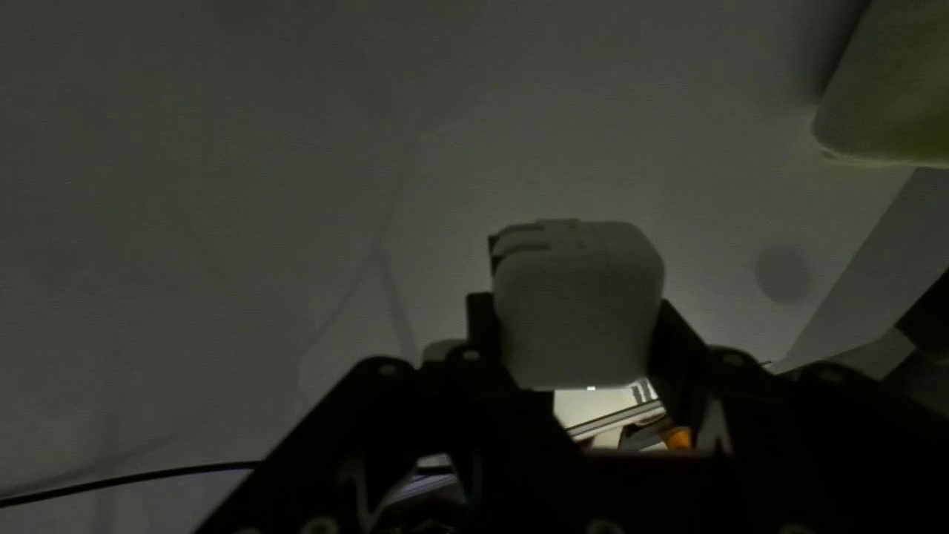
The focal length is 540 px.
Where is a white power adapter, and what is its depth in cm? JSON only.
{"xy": [578, 271], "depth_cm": 13.9}
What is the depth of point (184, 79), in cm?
15.2
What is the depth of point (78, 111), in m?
0.148
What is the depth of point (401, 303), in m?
0.247
